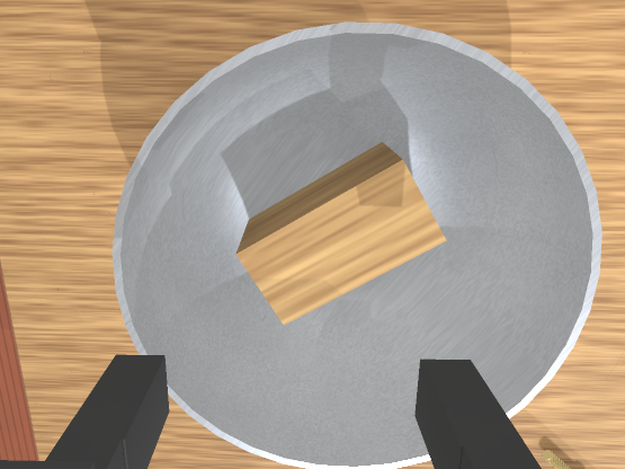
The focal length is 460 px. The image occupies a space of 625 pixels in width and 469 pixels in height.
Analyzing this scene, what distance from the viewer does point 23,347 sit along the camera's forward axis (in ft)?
0.792

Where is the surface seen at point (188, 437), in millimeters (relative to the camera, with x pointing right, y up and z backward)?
(-71, -115, -262)

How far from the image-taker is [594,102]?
0.206 metres

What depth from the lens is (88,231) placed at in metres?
0.221

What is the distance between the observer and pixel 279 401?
21.1cm

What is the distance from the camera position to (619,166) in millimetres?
216

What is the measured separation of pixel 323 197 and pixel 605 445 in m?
0.222

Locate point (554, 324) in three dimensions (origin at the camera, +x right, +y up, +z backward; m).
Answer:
(0.091, -0.034, -0.182)

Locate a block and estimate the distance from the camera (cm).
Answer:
(338, 233), 17.0 cm

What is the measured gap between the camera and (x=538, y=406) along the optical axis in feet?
0.847

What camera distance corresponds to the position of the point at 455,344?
21.4 centimetres

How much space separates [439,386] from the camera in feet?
0.406

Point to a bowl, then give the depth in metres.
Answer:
[381,329], 0.229 metres

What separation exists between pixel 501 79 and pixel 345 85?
5.7 cm

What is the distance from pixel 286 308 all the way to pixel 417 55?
10.2 cm
